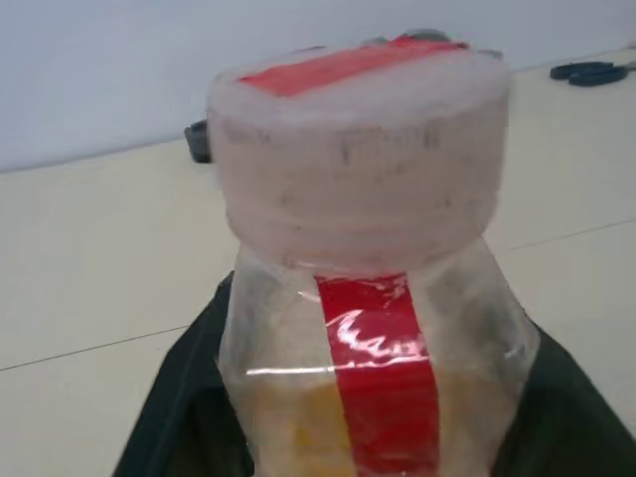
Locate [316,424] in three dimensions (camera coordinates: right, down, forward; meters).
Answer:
(0.000, 0.028, 0.059)

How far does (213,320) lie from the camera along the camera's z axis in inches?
2.74

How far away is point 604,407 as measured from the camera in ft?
0.201

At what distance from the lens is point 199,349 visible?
0.066m

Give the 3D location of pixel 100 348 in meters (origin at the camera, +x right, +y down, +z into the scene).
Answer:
(-0.139, 0.069, 0.246)

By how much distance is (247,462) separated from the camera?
0.213 feet

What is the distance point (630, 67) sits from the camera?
1.698 ft

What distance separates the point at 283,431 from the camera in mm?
61

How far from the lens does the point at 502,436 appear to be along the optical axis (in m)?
0.064

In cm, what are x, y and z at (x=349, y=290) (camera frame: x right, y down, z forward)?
(0.5, 0.8, 6.2)

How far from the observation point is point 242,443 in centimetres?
6.4

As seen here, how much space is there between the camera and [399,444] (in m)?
0.060
